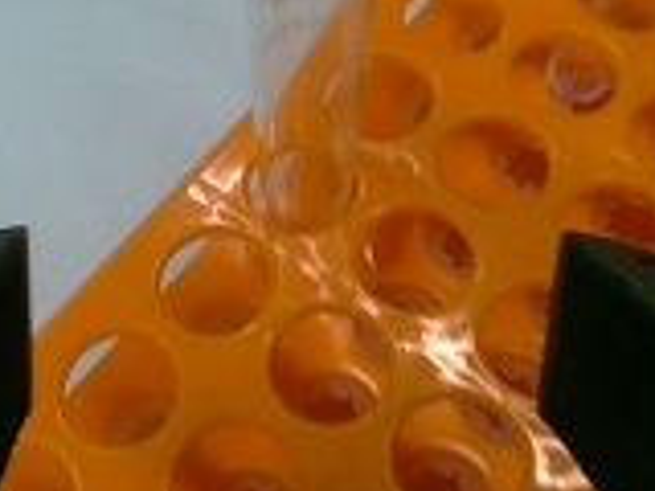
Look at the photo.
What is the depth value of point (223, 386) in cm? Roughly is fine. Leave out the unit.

13

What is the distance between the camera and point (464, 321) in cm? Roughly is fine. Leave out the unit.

14

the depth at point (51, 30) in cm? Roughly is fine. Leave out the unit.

23

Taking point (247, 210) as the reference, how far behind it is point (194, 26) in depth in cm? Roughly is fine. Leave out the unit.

8

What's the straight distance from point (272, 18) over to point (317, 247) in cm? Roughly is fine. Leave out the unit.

5

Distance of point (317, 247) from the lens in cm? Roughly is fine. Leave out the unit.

14

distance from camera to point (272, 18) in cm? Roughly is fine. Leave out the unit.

10

